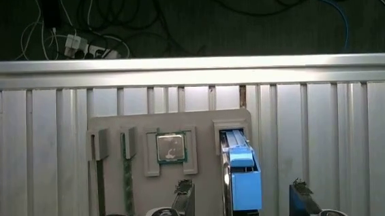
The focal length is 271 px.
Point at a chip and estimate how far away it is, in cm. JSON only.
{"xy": [170, 148], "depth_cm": 32.5}
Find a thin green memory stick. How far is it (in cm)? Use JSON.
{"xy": [126, 170], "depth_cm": 31.9}
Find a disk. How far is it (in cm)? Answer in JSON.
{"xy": [238, 153], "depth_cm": 19.0}
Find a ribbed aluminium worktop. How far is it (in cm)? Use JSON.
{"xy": [354, 142], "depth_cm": 34.7}
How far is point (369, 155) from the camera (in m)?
0.35
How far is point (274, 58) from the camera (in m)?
0.35
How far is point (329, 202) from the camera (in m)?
0.34
